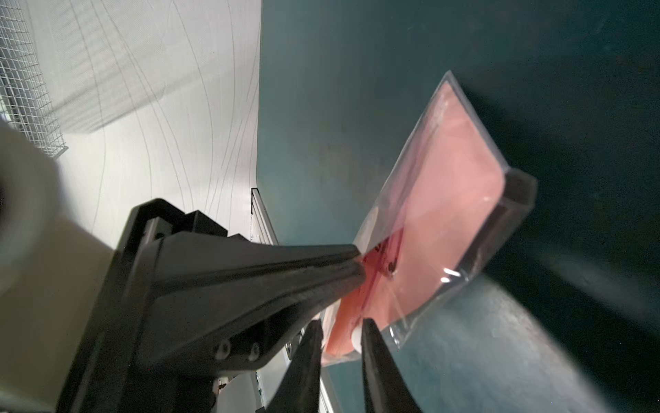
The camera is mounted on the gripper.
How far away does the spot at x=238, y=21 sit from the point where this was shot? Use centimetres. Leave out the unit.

47.3

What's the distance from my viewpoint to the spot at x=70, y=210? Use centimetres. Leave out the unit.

52.3

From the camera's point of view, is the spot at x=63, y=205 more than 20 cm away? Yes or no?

yes

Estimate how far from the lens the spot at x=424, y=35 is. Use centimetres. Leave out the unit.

12.8

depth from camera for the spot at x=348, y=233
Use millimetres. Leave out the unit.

208

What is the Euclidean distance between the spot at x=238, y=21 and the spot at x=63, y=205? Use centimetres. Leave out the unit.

53.9

